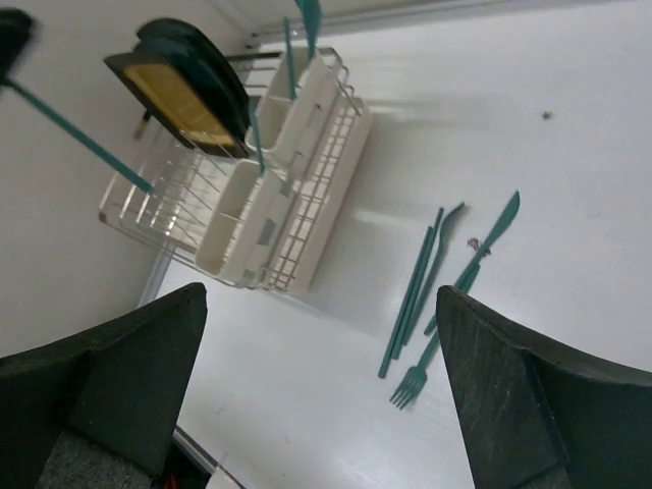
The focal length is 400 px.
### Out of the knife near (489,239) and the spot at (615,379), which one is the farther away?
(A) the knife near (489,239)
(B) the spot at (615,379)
A

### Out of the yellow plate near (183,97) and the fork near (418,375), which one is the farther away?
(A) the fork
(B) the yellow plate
B

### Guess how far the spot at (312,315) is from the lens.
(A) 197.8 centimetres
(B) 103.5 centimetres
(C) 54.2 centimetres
C

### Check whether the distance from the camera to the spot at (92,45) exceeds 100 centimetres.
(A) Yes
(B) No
B

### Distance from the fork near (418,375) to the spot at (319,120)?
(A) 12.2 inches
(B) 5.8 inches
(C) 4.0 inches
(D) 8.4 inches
A

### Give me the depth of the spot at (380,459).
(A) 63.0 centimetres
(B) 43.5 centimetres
B

